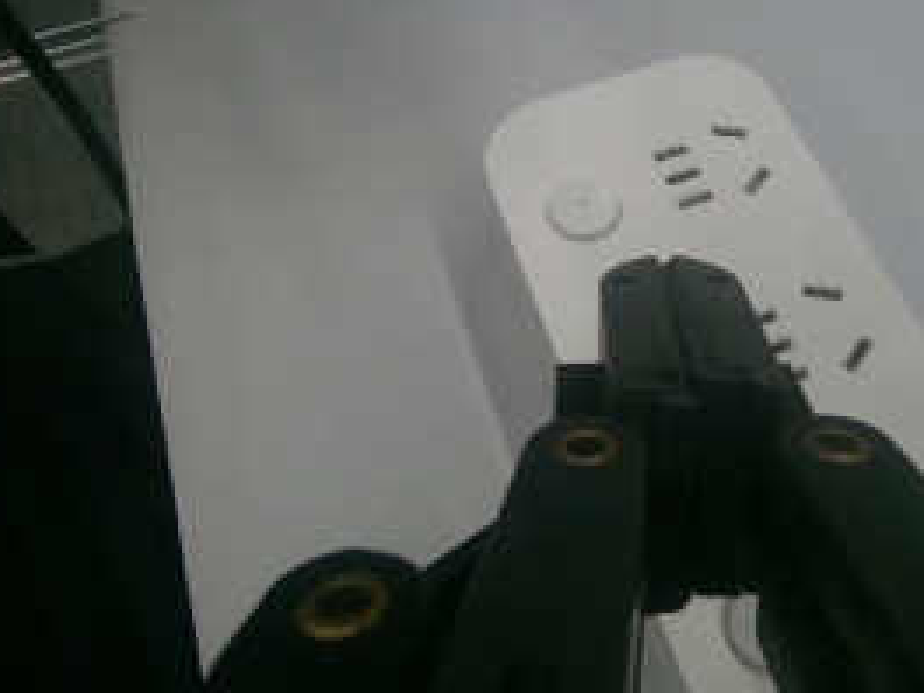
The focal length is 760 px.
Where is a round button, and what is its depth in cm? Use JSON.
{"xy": [586, 204], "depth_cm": 15.8}
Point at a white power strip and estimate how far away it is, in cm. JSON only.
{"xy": [663, 159], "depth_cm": 16.5}
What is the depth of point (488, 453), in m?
0.168
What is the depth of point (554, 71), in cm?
21.8
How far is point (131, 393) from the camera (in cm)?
24.8
